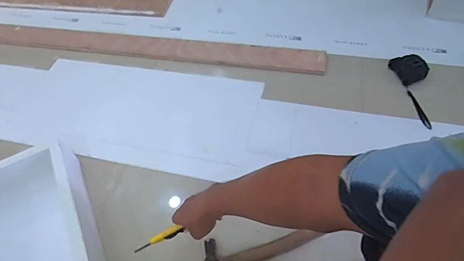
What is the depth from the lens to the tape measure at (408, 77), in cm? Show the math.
Edge pixels: (389, 59), (431, 129)
Actual size parallel to the image plane ≈ 21.6 cm
Size in pixels = sqrt((431 - 389)^2 + (129 - 59)^2) = 82 px
Focal length ≈ 320 px
Distance = focal length * actual size / size in pixels = 320 * 21.6 / 82 = 84.3 cm
